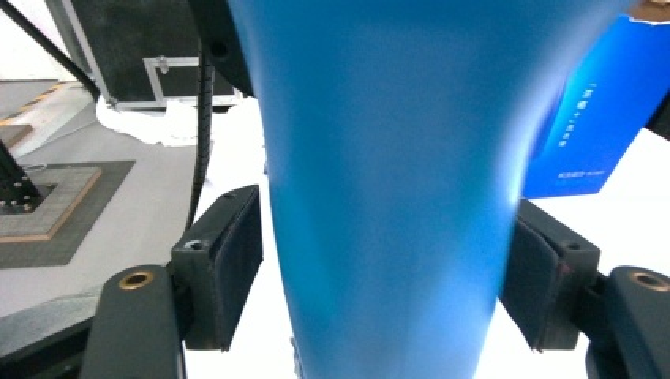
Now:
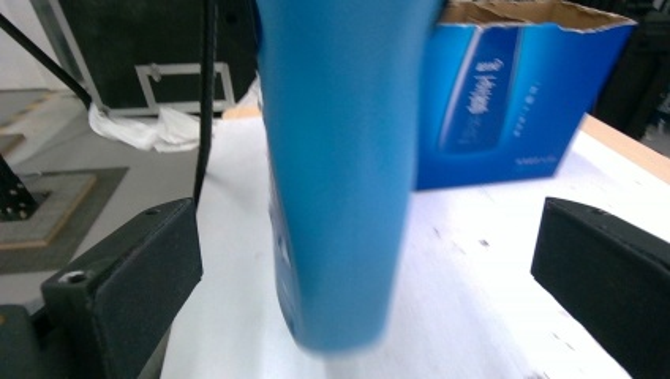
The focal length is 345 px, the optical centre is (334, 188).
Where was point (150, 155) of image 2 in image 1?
[156, 149]
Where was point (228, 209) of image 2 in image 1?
hidden
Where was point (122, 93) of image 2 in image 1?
[130, 86]
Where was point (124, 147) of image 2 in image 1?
[131, 141]
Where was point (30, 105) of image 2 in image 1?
[40, 95]
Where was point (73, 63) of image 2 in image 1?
[81, 55]
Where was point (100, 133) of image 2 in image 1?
[106, 125]
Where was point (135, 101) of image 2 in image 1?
[142, 94]
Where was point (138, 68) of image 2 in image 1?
[146, 60]
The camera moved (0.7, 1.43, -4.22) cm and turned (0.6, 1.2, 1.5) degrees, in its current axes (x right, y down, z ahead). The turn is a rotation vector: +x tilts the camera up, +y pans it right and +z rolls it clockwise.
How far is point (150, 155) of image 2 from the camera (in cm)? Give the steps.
In image 1: (156, 149)
Lens distortion: small
Without the rotation = (156, 149) rotated by (-0.6, -1.2, -1.5) degrees = (146, 157)
Shift in x = 146 - 150 = -4 px, too small to triangulate
Depth by eye ≈ 162.9 cm
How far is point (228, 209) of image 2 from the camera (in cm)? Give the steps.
In image 1: hidden, so can't triangulate
Depth by eye ≈ 34.2 cm
